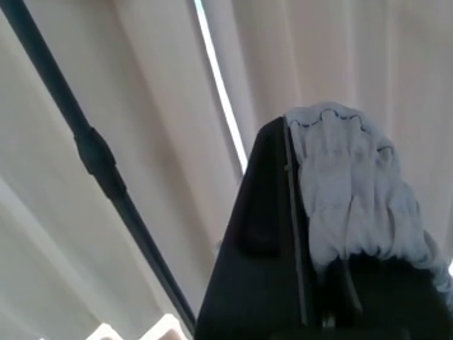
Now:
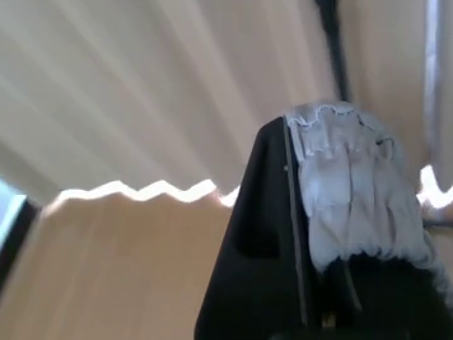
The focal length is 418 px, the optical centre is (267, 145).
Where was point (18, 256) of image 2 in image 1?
out of view
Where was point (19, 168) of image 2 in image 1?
out of view
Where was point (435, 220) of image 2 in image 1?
out of view
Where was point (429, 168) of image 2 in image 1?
hidden
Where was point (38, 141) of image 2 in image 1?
out of view
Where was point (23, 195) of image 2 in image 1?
out of view
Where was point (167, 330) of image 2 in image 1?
out of view
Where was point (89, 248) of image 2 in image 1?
out of view
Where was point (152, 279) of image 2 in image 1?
out of view
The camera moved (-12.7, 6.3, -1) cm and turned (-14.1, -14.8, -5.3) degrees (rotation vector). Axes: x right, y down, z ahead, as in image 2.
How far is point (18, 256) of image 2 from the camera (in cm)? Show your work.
In image 1: out of view, so can't triangulate
Depth by eye ≈ 142.9 cm
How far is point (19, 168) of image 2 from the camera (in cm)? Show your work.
In image 1: out of view, so can't triangulate
Depth by eye ≈ 139.9 cm
